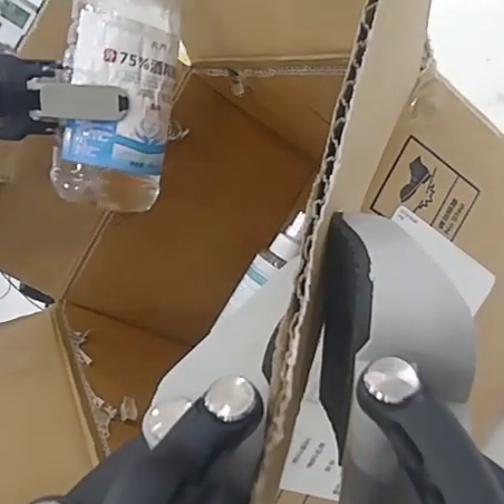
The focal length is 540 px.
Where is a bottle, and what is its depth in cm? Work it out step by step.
Location: (127, 16)
Edges: (65, 54), (175, 67)
Span in pixels = sqrt((175 - 65)^2 + (67 - 54)^2) = 111 px
Actual span ≈ 6.5 cm
Distance = focal length * actual span / span in pixels = 540 * 6.5 / 111 = 31.6 cm
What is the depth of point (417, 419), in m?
0.079
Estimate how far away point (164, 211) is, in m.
0.444
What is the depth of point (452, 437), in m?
0.077
